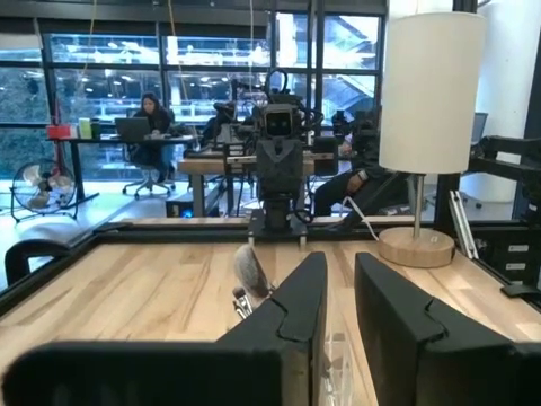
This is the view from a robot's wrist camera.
At what distance from the camera does pixel (x=58, y=282) appear?
a: 41.6 centimetres b: 18.5 centimetres c: 62.5 centimetres d: 27.8 centimetres
c: 62.5 centimetres
How far away from the viewer does pixel (x=189, y=272) sit?
a: 96.8 centimetres b: 43.6 centimetres c: 29.2 centimetres d: 64.9 centimetres
d: 64.9 centimetres
Let me know the depth of pixel (x=540, y=69).
a: 254.7 centimetres b: 133.9 centimetres
a: 254.7 centimetres
I'd like the distance from the camera to pixel (x=38, y=16).
a: 946.2 centimetres b: 449.2 centimetres
b: 449.2 centimetres
How far away does pixel (x=400, y=36) sit from the point where this was shot?
a: 111.5 centimetres b: 56.9 centimetres c: 14.8 centimetres d: 29.1 centimetres
b: 56.9 centimetres
So how far away from us is pixel (x=129, y=204) in this picture?
a: 288.5 centimetres b: 419.2 centimetres
b: 419.2 centimetres
